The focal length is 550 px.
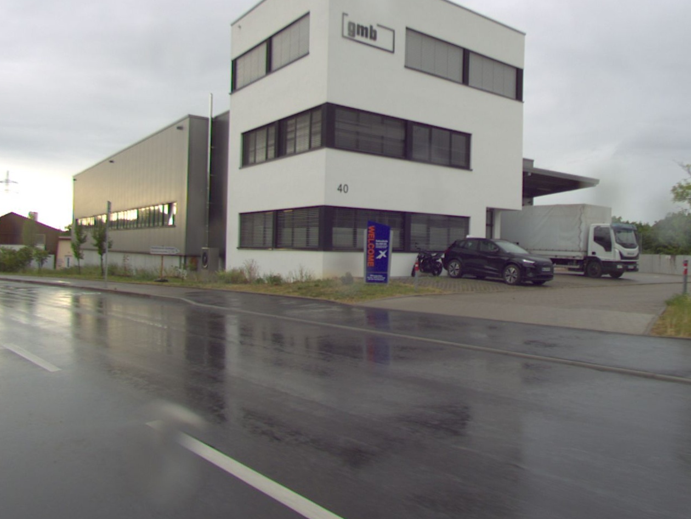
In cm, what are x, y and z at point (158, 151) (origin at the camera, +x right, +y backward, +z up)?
(-1146, -3489, 648)

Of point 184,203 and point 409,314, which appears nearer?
point 409,314

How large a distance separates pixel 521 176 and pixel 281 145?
11790 millimetres

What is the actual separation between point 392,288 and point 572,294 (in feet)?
18.4

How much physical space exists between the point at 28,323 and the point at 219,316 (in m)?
3.72

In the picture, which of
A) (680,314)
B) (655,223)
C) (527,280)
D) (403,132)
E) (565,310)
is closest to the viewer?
(680,314)

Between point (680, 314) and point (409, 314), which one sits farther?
point (409, 314)

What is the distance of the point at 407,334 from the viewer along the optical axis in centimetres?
2228

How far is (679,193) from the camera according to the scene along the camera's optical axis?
1081 cm

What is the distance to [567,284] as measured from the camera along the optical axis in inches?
837

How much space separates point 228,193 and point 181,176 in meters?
5.24

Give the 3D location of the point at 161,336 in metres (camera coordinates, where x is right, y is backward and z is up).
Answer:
(-7.99, -25.16, -3.24)

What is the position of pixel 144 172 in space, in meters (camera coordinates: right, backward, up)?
(-13.05, -37.26, 5.55)

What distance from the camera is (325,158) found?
20059 millimetres

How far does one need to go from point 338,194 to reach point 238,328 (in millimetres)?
9567

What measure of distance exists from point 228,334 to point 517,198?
15489 millimetres

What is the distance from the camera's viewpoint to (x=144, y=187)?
122 feet

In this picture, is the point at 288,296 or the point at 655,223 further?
the point at 655,223

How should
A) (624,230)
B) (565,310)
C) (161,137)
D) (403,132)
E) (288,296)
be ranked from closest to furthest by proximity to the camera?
1. (565,310)
2. (288,296)
3. (403,132)
4. (624,230)
5. (161,137)

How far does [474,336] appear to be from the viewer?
2447cm

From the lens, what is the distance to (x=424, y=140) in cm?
2774

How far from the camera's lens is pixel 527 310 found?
11.8 meters

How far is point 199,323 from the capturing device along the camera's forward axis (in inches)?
1216
